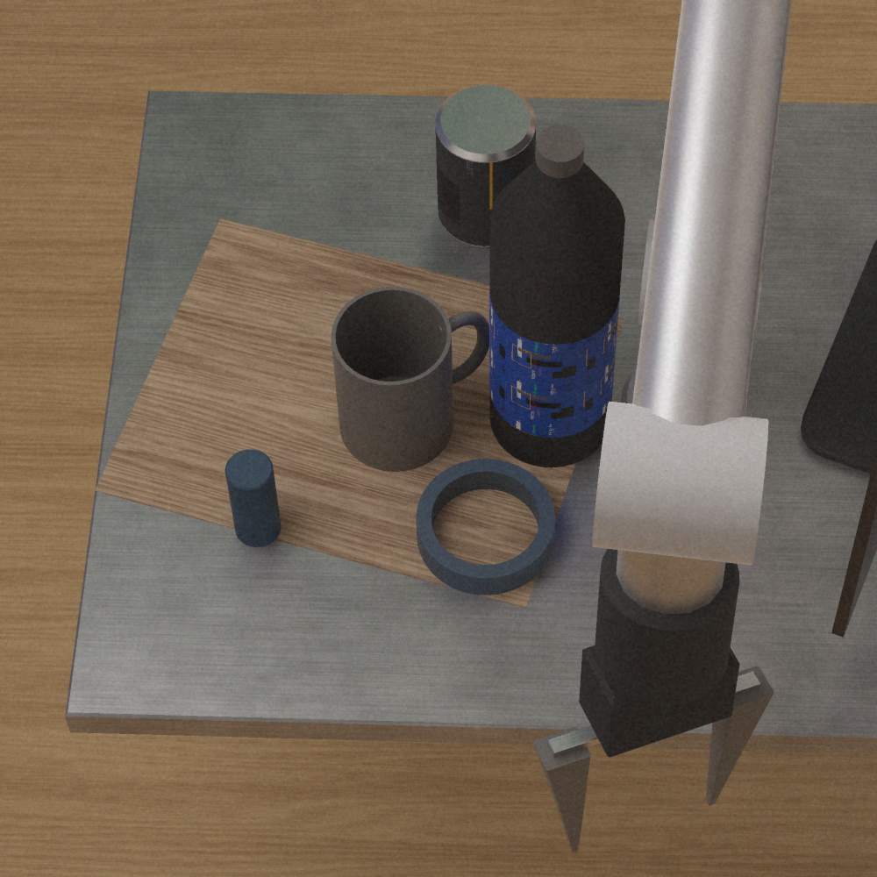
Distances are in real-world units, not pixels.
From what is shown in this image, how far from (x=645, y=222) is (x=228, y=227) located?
0.321 m

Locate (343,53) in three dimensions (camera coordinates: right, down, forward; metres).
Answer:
(-0.112, -0.454, 2.902)

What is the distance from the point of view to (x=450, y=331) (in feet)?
5.576

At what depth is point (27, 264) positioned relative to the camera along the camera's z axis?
2.742m

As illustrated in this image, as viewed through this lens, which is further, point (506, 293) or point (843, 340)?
point (843, 340)

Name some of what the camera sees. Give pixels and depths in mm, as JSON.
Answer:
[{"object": "bottle", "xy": [553, 304], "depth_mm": 1601}, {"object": "can", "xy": [480, 155], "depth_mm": 1787}]

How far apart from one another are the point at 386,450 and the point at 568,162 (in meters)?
0.308

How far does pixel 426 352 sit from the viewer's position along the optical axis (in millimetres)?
1770

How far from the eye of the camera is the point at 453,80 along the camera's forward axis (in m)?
2.877

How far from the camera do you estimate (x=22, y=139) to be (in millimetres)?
2840

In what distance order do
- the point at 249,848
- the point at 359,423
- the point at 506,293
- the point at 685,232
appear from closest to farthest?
the point at 685,232 → the point at 506,293 → the point at 359,423 → the point at 249,848

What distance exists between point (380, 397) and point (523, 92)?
124.1 centimetres

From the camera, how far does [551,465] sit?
1.767 m

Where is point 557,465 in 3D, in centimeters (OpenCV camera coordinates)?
(8.5, 1.9, 176.7)

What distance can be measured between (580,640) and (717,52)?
1.910 feet

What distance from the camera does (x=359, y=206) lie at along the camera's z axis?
190.2 cm

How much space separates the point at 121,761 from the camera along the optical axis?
241.2cm

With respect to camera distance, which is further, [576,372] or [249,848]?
[249,848]
